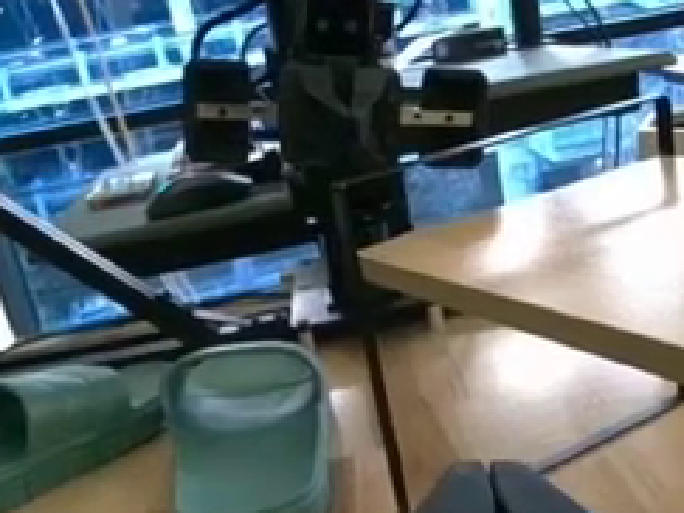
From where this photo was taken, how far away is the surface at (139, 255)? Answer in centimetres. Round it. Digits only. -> 111
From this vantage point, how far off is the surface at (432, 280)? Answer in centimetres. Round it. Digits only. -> 36
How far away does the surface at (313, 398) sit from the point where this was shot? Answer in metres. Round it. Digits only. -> 0.58
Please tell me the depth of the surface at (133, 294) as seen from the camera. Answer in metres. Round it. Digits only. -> 0.76
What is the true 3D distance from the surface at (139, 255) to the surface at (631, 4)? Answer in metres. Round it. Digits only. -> 1.98
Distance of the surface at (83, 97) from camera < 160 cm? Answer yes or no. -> No
